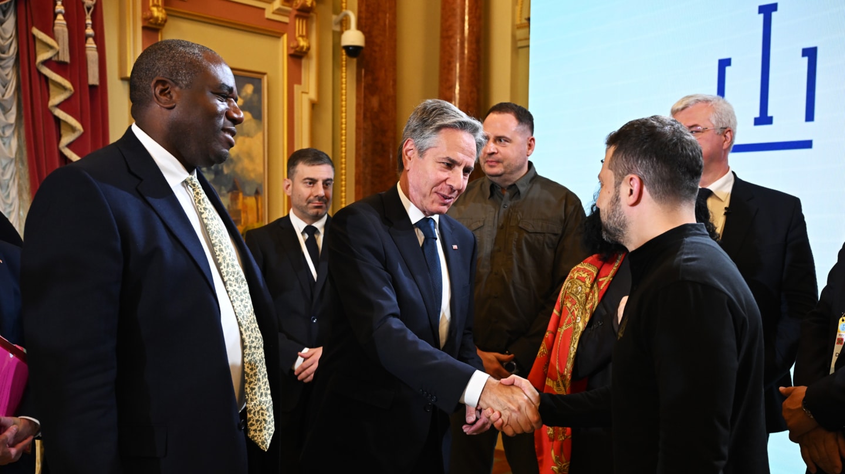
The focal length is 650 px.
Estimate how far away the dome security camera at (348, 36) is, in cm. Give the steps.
Opposite edges: (340, 13), (359, 55)
Physical size ≈ 34.6 cm
Size in pixels = √((359 − 340)² + (55 − 13)²) = 46 px
Depth = focal length × physical size ÷ size in pixels = 650 × 34.6 ÷ 46 = 488.9 cm
